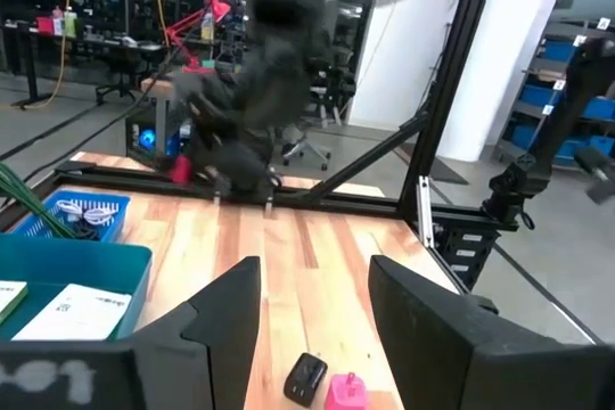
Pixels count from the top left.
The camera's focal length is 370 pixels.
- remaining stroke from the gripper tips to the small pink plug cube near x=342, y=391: 17.9 cm
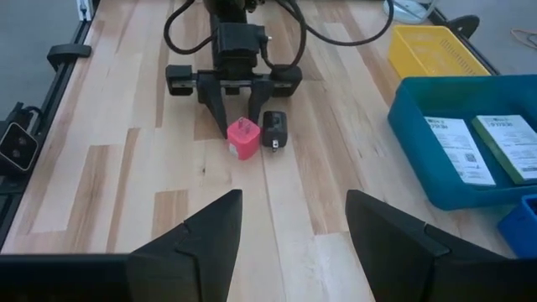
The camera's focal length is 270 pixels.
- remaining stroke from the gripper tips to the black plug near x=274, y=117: 26.0 cm
